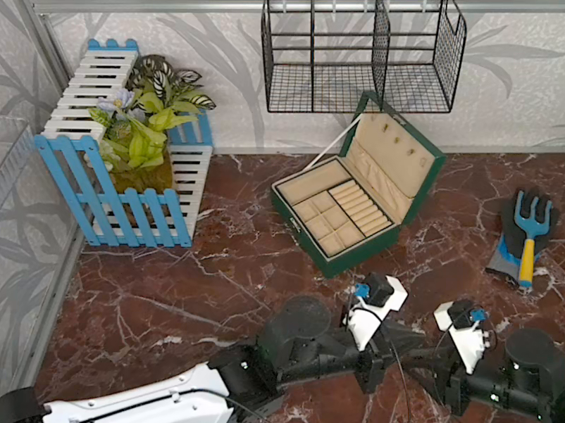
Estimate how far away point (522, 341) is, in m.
0.637
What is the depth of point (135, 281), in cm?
101.1
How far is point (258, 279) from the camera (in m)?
1.013
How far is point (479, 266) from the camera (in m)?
1.033
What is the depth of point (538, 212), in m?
1.091
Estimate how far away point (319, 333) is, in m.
0.559
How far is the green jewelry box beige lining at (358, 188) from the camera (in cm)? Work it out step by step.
True size ≈ 31.4 cm
Edge pixels: (299, 245), (416, 131)
Apparent size = √((416 - 299)² + (245 - 131)²) = 163 px
Focal length ≈ 520 px
Distance = focal length × true size / apparent size = 520 × 31.4 / 163 = 100.2 cm
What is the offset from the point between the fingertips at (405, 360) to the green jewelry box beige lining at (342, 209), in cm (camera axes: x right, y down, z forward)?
-8.5, -21.8, 27.6
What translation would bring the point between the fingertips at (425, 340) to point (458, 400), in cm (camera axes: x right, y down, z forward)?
4.3, 8.0, -0.2
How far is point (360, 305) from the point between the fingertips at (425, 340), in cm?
13.4
